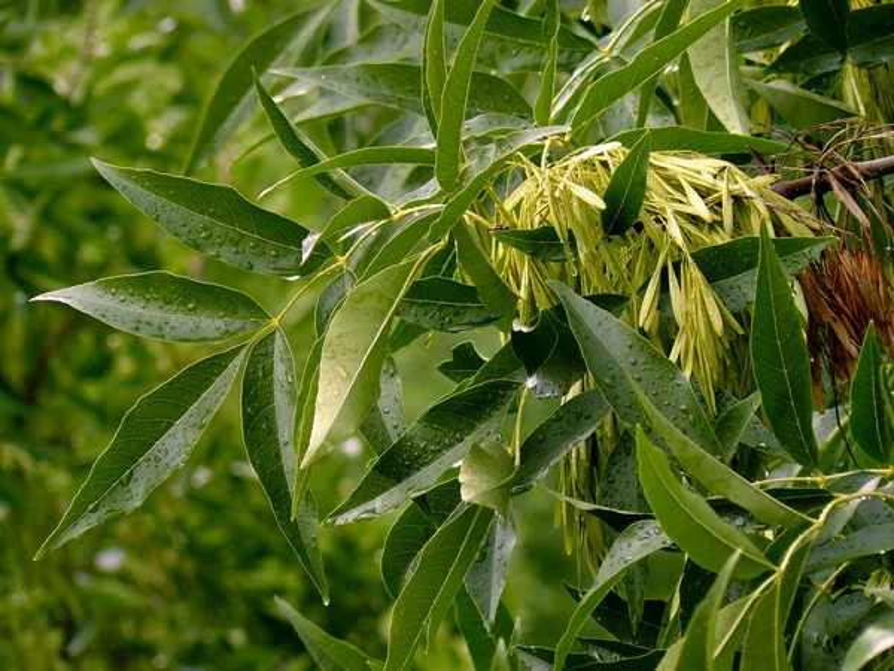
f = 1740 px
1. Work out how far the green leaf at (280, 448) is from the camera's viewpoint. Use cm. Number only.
60.7
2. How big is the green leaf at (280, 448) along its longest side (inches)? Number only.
3.7
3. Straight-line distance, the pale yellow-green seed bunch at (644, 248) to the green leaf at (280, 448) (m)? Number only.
0.144
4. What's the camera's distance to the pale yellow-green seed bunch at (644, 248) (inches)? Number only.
23.2
